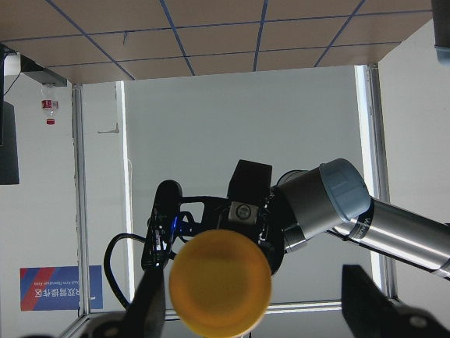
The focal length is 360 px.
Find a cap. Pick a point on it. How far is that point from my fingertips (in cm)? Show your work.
Where the fingertips would meet: pixel (252, 281), depth ≈ 16.0 cm
Cap: pixel (219, 283), depth ≈ 14.6 cm
Ahead = object depth − fingertip depth = 14.6 − 16.0 = -1.4 cm
Right of the fingertips ≈ -1.4 cm
Down from the fingertips ≈ -0.4 cm
Distance = √(ahead² + right² + down²) = √((-1.4)² + (-1.4)² + (-0.4)²) = 2.0 cm
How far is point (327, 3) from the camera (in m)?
0.890
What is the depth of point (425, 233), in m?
0.548
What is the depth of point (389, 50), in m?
1.294
